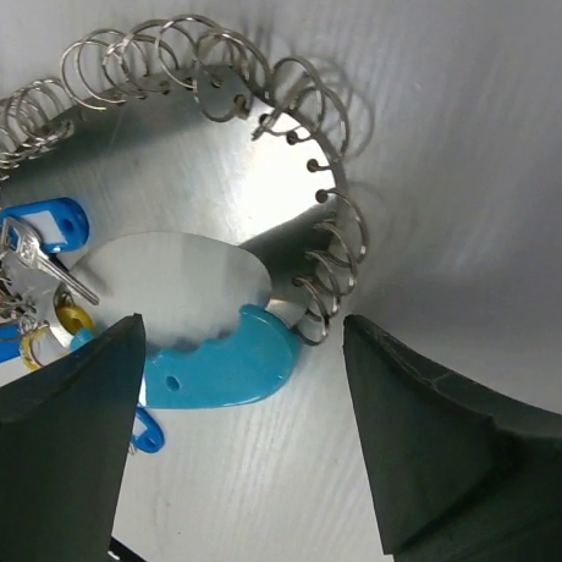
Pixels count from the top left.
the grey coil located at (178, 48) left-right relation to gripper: left
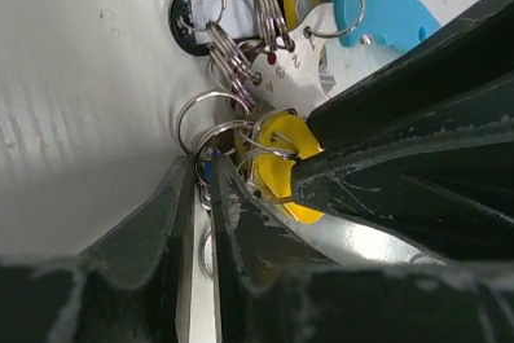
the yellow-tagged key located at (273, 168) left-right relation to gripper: right
